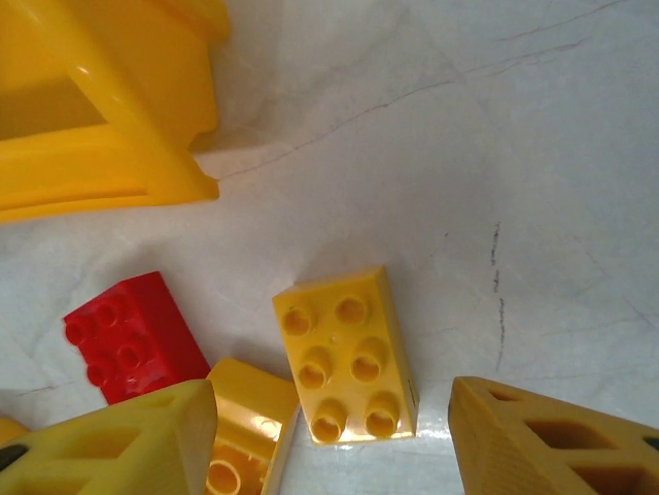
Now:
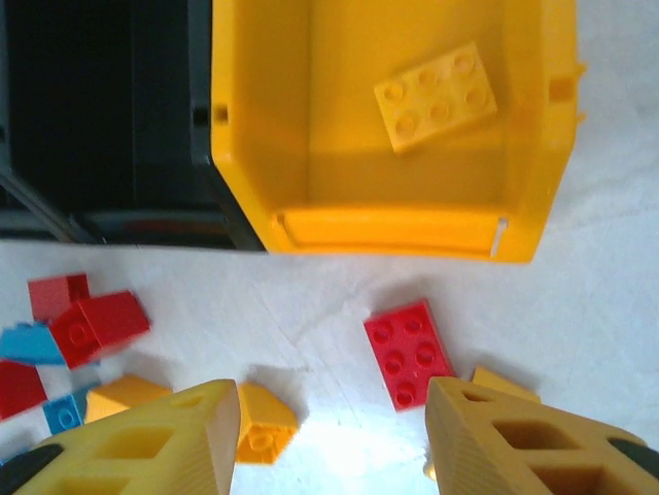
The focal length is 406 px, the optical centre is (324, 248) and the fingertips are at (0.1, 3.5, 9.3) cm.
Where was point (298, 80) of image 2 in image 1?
out of view
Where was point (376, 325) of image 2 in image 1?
[70, 319]
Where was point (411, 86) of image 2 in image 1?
out of view
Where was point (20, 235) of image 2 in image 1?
out of view
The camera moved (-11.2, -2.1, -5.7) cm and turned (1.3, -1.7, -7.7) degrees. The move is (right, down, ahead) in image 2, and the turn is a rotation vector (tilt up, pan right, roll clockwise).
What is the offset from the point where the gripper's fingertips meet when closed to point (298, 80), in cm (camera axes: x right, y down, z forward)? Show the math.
Match in image 1: out of view, so can't triangulate
Estimated depth: about 19.9 cm
Right of the camera = (x - centre x) * depth / focal length = (298 - 324) * 19.9 / 406 = -1.3 cm
Down from the camera = (y - centre y) * depth / focal length = (80 - 248) * 19.9 / 406 = -8.2 cm
From the fingertips = (right, down, depth) - fingertips = (-1.3, -8.2, 19.9) - (0.1, 3.5, 9.3) = (-1.4, -11.7, 10.6) cm
Between the fingers? no
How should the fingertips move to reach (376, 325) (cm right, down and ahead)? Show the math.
Match in image 1: (70, 319)
Lens distortion: small
Without the rotation = (70, 319) rotated by (-1.3, 1.7, 7.7) degrees = (78, 294)
Disparity in x = 78 - 376 = -298 px
Pixels from centre = 78 - 324 = -246 px
Depth = (focal length * move right - pixels from centre * move ahead) / disparity = (406 * (-11.2) - (-246) * (-5.7)) / (-298) = (-4547.2 - 1402.2) / (-298) = -5949.4 / (-298) = 20.0 cm
Right of the camera = (x - centre x) * depth / focal length = (376 - 324) * 20.0 / 406 = 2.6 cm
Down from the camera = (y - centre y) * depth / focal length = (325 - 248) * 20.0 / 406 = 3.8 cm
From the fingertips = (right, down, depth) - fingertips = (2.6, 3.8, 20.0) - (0.1, 3.5, 9.3) = (2.5, 0.3, 10.7) cm
Between the fingers? no
